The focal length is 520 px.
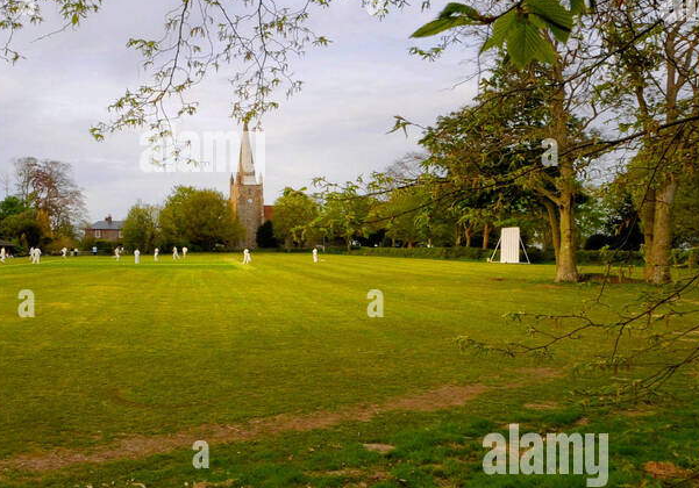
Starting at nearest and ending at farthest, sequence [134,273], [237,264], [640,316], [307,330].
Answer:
[640,316] < [307,330] < [134,273] < [237,264]

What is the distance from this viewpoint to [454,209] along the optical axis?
377 cm

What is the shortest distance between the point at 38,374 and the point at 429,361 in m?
8.29

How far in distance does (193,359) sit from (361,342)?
4.62m

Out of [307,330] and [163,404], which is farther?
[307,330]

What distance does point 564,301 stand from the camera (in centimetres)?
2285

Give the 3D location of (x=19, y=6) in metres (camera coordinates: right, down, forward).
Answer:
(-2.57, -1.86, 3.37)

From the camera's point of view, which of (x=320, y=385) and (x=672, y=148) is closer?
(x=672, y=148)

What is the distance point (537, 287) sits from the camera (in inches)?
1104

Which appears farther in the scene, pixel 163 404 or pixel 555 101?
pixel 163 404

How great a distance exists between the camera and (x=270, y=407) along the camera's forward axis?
8.46 meters

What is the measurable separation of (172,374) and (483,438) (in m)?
5.55

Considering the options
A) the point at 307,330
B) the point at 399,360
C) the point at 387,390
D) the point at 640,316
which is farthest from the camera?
the point at 307,330

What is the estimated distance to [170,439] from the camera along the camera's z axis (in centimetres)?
677

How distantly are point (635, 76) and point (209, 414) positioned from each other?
670cm

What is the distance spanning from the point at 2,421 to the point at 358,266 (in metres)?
38.6

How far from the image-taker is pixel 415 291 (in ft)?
85.2

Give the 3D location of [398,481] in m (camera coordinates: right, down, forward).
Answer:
(0.36, 2.51, 6.06)

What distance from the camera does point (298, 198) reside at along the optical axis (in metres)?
3.45

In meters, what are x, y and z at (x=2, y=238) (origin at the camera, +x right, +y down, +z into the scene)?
(-51.69, -0.43, 65.98)

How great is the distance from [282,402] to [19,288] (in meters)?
19.2

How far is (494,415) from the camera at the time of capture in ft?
29.6

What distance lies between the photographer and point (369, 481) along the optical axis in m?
6.02
